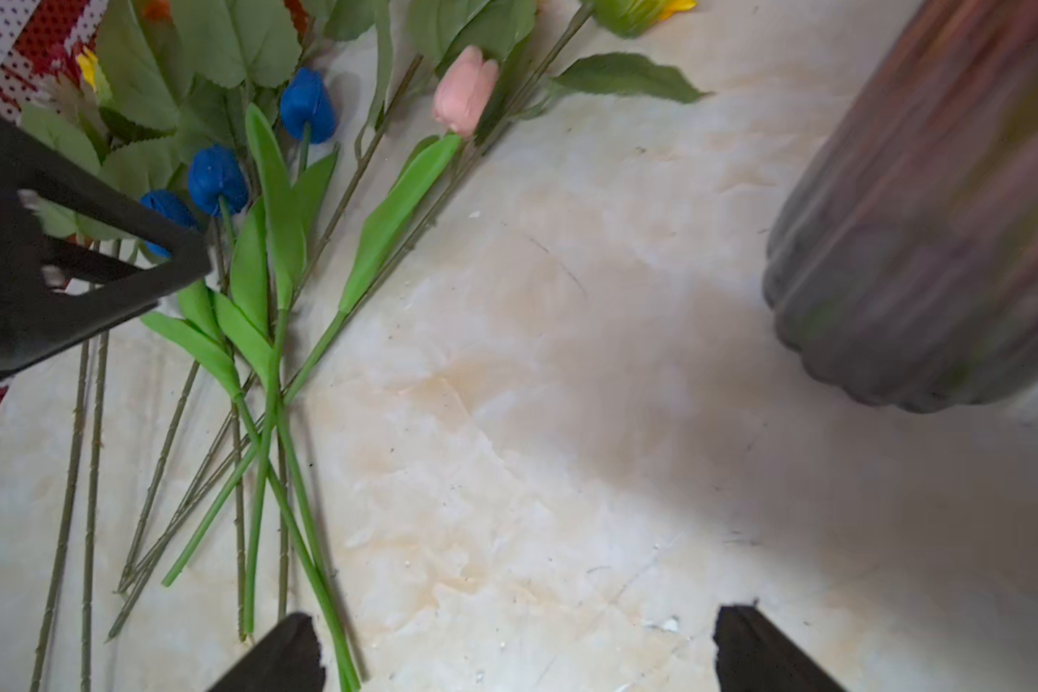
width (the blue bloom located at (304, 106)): 3.4 centimeters.
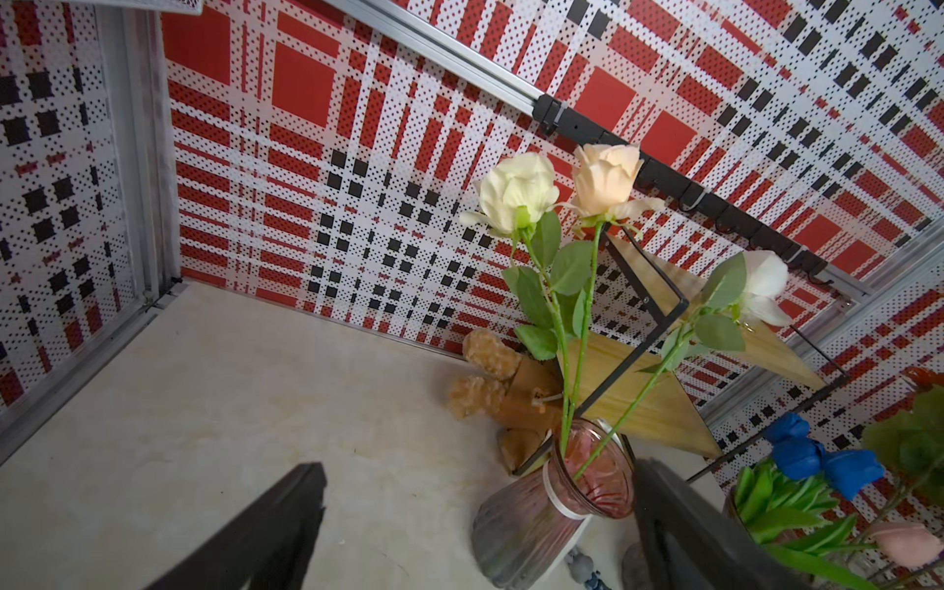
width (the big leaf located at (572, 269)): 3.0 centimeters.
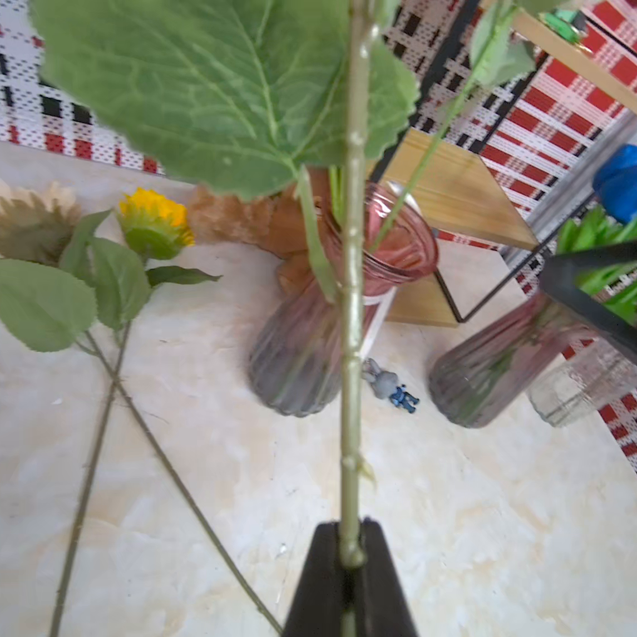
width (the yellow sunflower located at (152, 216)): 6.8 centimeters.
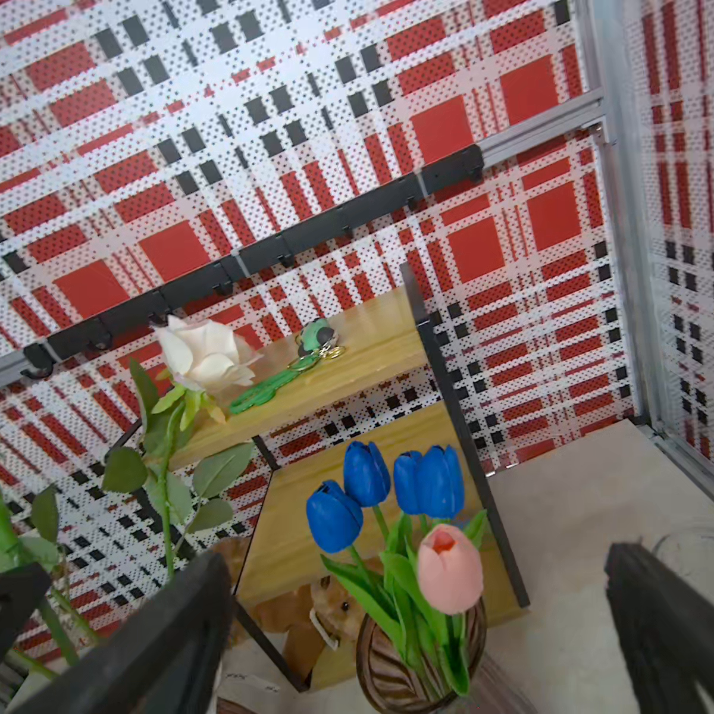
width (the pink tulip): 3.2 centimeters.
